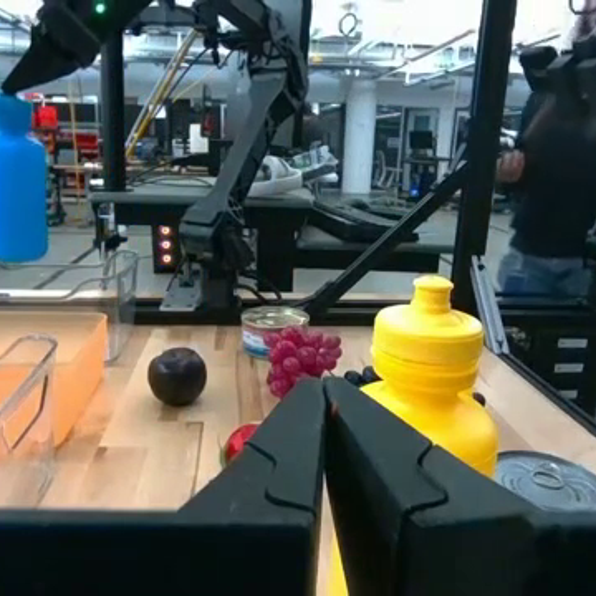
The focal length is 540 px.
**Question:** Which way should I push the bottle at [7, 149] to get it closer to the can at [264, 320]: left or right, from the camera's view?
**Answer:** Right

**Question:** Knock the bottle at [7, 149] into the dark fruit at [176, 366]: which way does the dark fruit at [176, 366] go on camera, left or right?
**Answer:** Right

